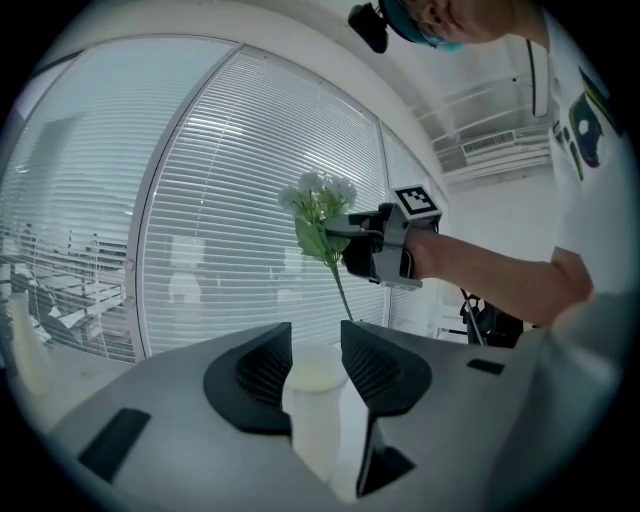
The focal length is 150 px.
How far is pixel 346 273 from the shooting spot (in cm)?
63.1

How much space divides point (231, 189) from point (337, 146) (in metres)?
0.54

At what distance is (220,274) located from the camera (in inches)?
14.81

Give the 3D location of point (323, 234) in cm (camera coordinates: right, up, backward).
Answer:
(0.5, 3.1, -24.1)

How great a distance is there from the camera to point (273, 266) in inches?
18.30

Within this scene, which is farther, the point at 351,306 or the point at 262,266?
the point at 351,306

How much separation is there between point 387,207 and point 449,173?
3.03m

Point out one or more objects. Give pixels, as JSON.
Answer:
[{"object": "vase", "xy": [315, 401]}]

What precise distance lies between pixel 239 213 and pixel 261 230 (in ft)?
0.28

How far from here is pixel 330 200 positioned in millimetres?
246

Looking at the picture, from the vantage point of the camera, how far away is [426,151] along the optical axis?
1597 mm

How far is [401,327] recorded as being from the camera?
2.940ft

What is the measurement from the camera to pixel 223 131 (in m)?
0.37

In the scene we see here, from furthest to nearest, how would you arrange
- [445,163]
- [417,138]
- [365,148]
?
1. [445,163]
2. [417,138]
3. [365,148]

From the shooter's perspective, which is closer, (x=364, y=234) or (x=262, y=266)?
(x=364, y=234)

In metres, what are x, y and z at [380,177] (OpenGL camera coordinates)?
(0.367, 0.465, -0.824)

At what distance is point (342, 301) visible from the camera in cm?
61.1

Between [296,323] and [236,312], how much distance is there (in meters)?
0.20
